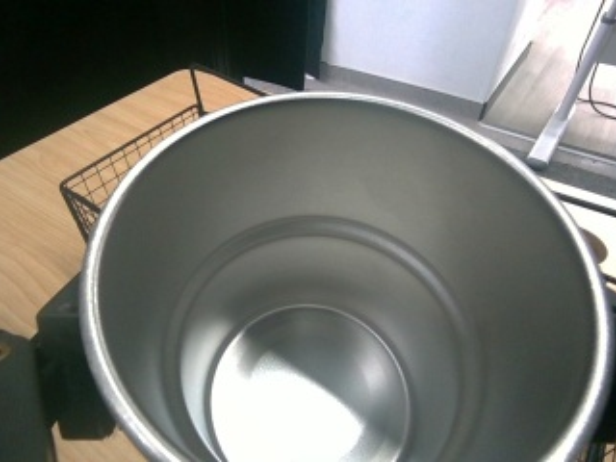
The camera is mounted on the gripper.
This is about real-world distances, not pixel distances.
Operator: Please compute the straight-line distance between the spot at pixel (20, 120) and the spot at pixel (366, 33). Roughly is fine.
Robot: Approximately 1397 mm.
Operator: What's the z-distance of the spot at pixel (18, 106) from the camera? Roughly is fine.
Robot: 1035 mm.
Operator: How far does the spot at pixel (60, 25) sit from the spot at pixel (64, 226)? Roughly is fine.
Robot: I'd say 960 mm.
Operator: Measure how much further back the spot at pixel (568, 25) is relative to the spot at pixel (366, 33). Roughly is fine.
Robot: Roughly 720 mm farther from the camera.
Operator: depth from camera for the spot at pixel (64, 226)
Roughly is fine.
Robot: Close to 378 mm.
